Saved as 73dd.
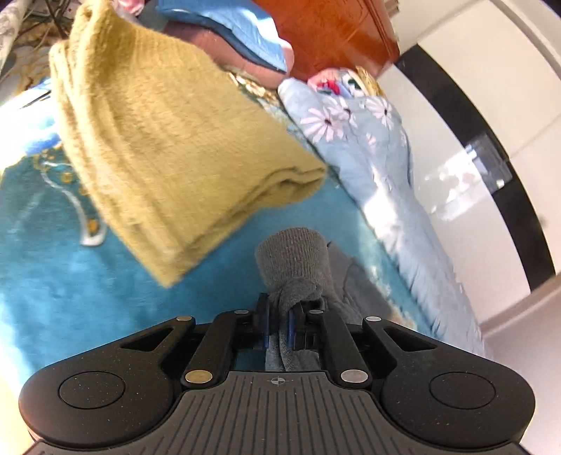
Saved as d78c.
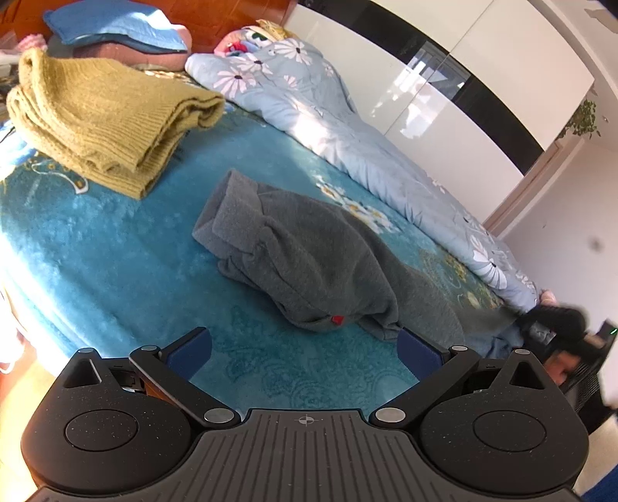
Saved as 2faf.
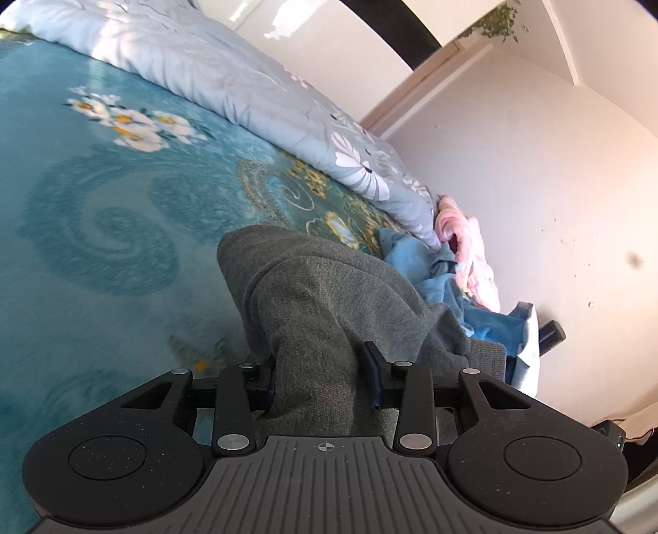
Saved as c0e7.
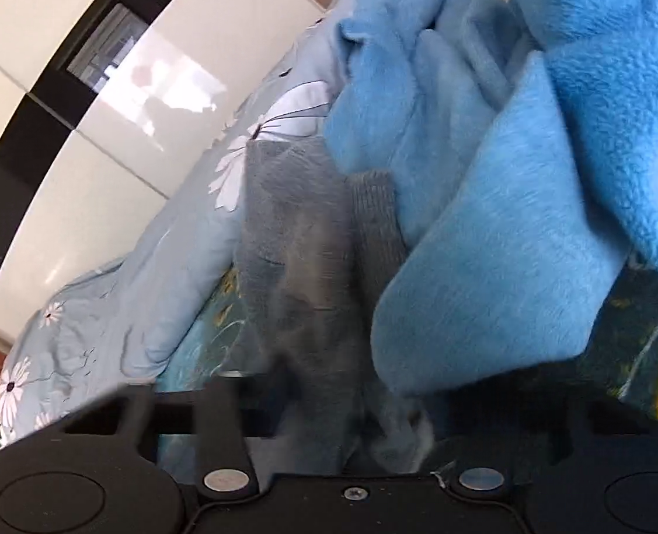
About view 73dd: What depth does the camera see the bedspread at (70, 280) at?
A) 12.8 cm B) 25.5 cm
A
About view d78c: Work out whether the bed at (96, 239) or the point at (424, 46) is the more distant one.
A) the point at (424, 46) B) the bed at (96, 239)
A
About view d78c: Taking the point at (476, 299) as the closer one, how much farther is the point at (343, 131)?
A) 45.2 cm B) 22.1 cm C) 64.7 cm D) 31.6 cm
B
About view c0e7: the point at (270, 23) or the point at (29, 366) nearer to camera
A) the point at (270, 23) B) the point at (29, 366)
B
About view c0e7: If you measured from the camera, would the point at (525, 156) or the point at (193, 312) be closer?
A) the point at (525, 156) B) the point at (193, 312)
A
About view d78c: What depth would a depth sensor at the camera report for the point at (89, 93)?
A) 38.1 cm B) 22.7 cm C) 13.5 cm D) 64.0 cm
B
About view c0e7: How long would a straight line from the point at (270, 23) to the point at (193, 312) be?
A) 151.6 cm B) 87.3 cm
A
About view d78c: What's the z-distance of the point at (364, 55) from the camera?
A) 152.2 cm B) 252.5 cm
A
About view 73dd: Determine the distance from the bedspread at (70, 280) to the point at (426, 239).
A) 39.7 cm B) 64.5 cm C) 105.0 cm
C
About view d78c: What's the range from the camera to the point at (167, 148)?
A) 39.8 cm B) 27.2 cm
B
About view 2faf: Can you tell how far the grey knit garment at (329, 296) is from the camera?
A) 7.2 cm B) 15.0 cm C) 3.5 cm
B
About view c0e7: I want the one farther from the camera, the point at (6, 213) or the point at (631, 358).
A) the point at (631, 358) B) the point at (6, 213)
B
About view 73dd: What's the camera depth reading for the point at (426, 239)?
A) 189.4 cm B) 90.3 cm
B
